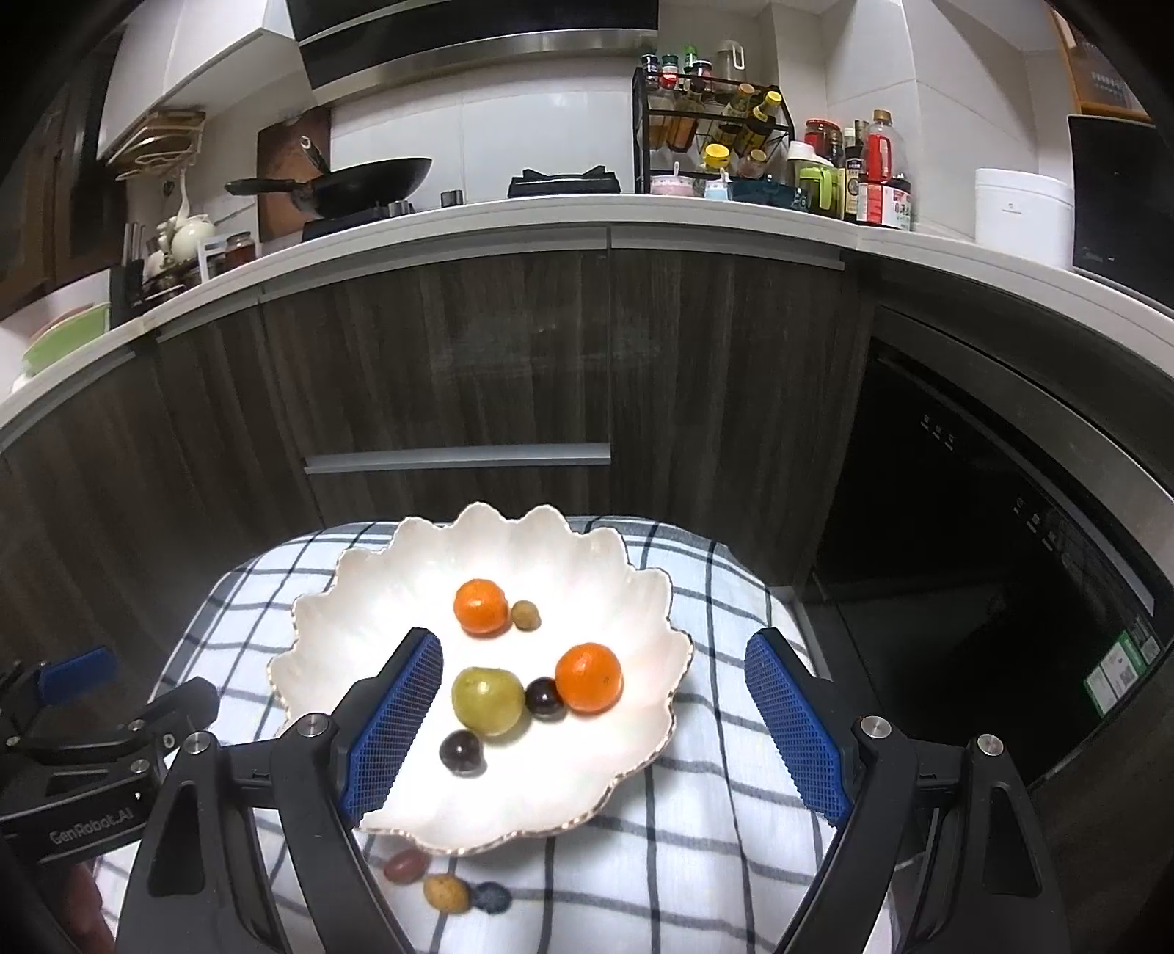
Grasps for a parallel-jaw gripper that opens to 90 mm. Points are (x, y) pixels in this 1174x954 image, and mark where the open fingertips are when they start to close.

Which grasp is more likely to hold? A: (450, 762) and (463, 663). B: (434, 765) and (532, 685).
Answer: B

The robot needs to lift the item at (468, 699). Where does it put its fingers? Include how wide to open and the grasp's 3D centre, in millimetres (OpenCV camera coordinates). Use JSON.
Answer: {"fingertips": [[435, 691], [539, 748]], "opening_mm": 86, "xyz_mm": [-71, 138, 265]}

